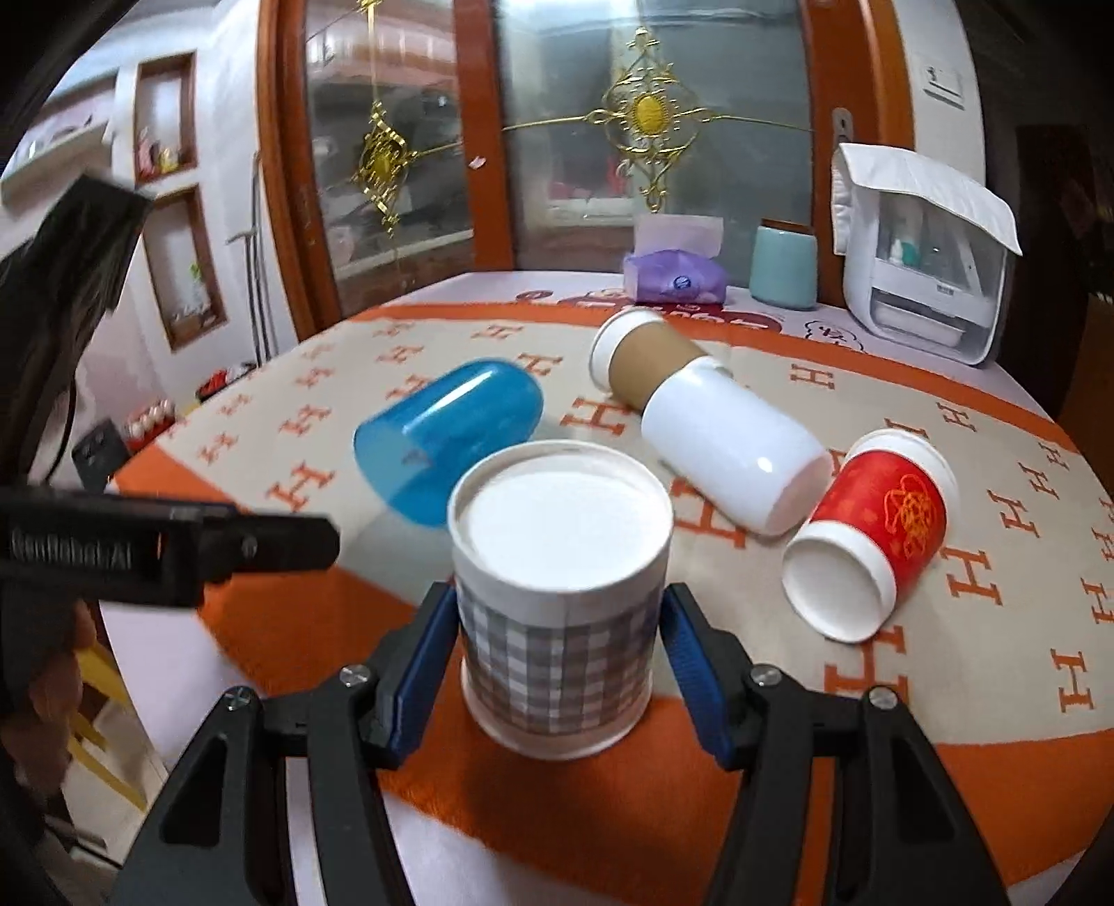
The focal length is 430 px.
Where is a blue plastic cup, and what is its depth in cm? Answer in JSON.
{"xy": [416, 448], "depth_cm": 19.2}
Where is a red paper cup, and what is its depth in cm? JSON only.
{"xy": [876, 530], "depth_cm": 12.1}
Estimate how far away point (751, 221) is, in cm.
60.6
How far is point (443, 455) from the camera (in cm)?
19.4
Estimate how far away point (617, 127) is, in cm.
57.5
